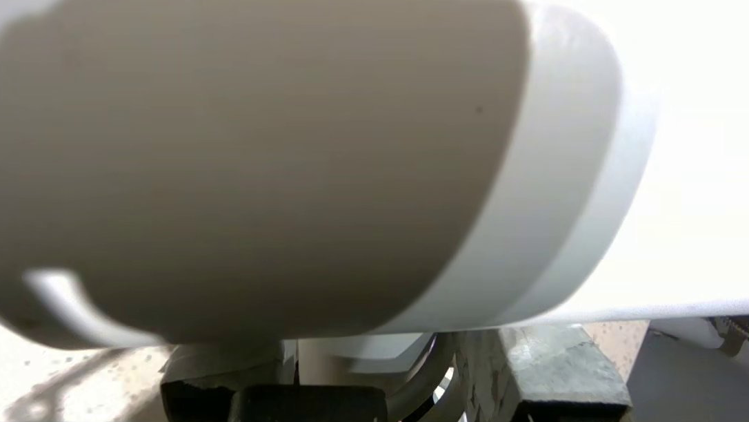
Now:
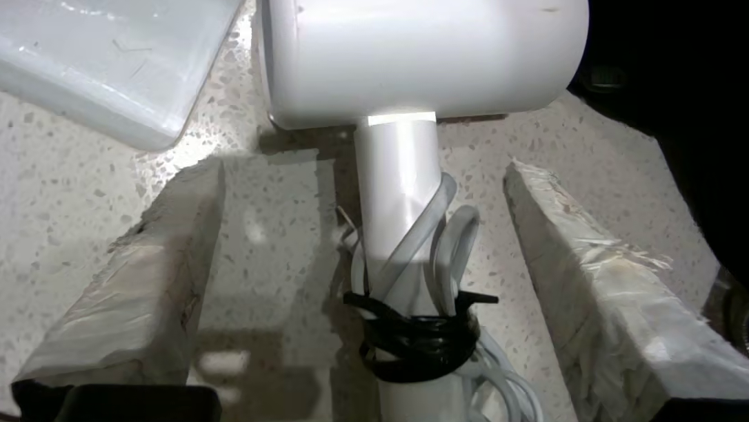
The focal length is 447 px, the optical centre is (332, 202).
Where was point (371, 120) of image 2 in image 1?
moved
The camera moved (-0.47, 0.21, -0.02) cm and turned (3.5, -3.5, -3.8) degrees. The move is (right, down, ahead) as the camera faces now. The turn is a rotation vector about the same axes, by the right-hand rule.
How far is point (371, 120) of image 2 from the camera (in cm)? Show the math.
In image 1: it moved, so can't triangulate
Depth by eye ≈ 17.0 cm
